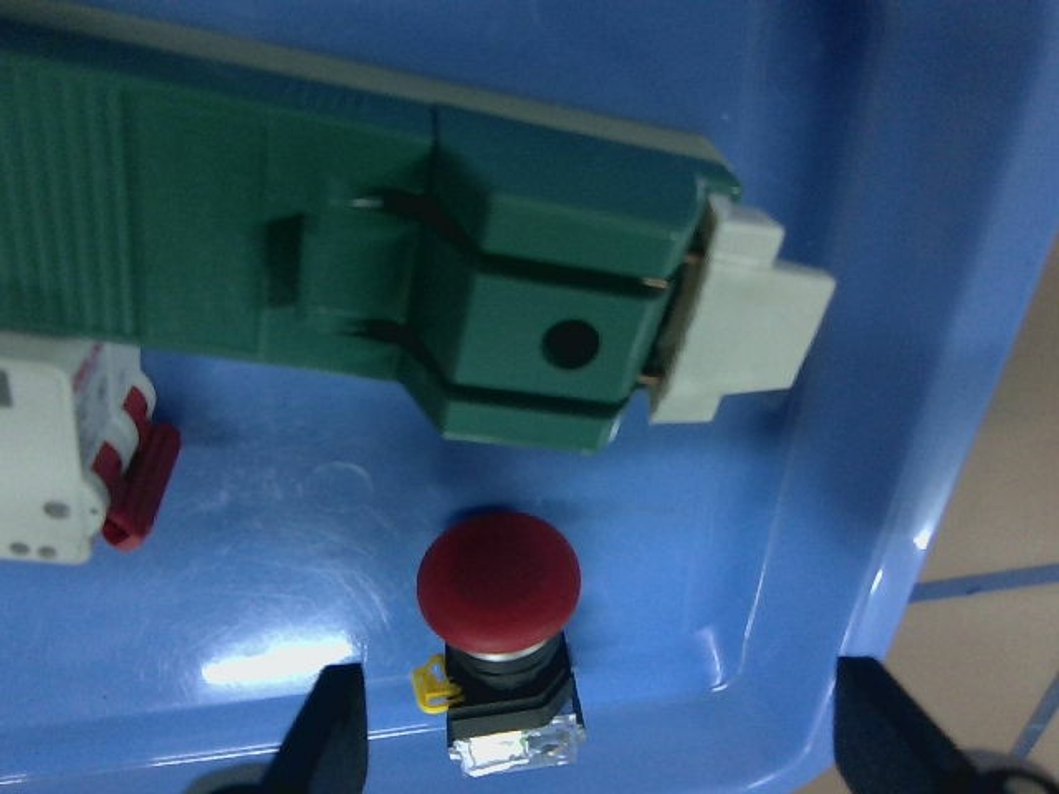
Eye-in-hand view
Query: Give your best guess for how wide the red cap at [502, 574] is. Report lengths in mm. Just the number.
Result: 37
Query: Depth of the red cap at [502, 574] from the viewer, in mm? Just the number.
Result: 174
